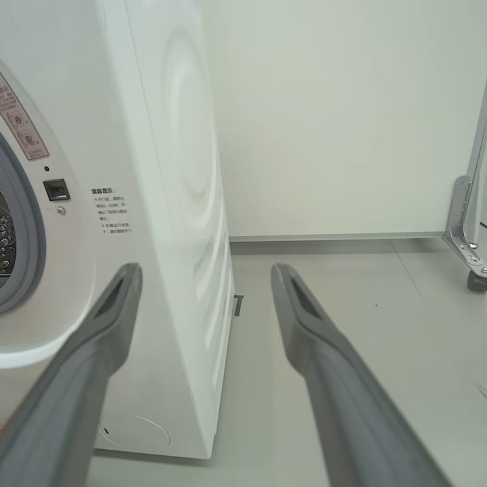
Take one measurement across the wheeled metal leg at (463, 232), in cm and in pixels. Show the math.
Physical size ≈ 24.3 cm
Edges: (453, 191), (478, 290)
Size in pixels = √((478 − 453)² + (290 − 191)²) = 102 px
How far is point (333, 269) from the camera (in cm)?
88.5
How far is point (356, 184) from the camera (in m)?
0.82
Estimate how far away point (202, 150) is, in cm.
49.9
